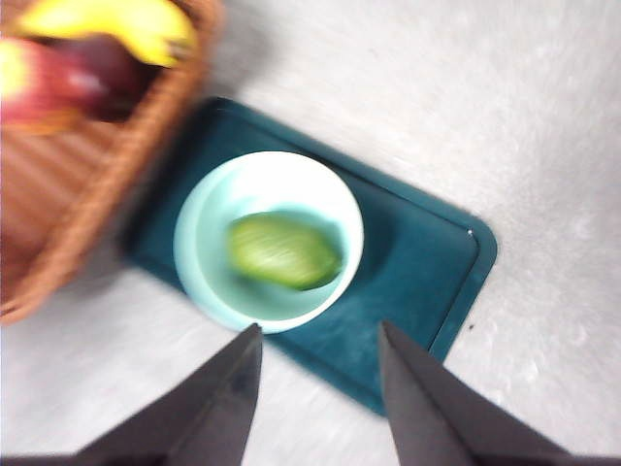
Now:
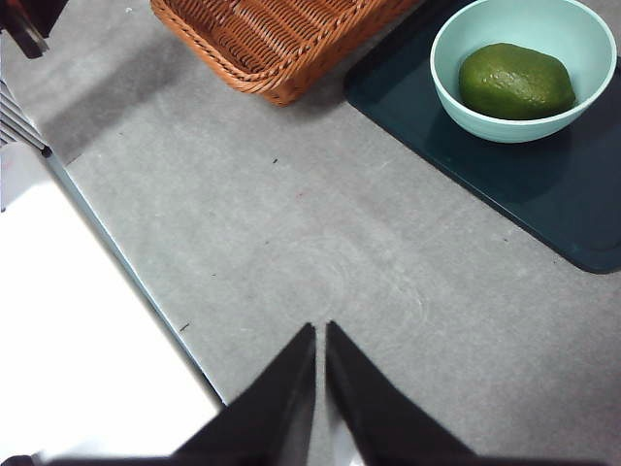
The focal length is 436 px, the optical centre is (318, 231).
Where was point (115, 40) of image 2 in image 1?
out of view
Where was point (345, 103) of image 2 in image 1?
[134, 267]
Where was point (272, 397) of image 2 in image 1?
on the gripper
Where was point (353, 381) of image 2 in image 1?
on the gripper
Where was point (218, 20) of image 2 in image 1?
out of view
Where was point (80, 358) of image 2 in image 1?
out of view
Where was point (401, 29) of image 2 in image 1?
[168, 164]
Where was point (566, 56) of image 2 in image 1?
[326, 203]
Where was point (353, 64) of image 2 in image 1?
[128, 216]
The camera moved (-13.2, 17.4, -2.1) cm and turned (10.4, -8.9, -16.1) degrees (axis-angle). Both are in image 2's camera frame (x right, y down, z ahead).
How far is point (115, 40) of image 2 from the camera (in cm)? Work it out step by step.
Match in image 1: out of view, so can't triangulate
Depth by eye ≈ 49.1 cm
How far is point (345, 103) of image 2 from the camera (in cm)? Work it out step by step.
Match in image 1: (134, 267)
Lens distortion: small
Corrected for the turn = (134, 267) rotated by (-10.4, 8.9, 16.1) degrees = (192, 301)
Parallax in y = 301 - 103 = 198 px
Pixels from centre = 301 - 231 = 70 px
Depth = (focal length * move down - pixels from centre * move ahead) / parallax = (436 * 17.4 - 70 * (-2.1)) / 198 = (7586.4 - (-147)) / 198 = 7733.4 / 198 = 39.1 cm
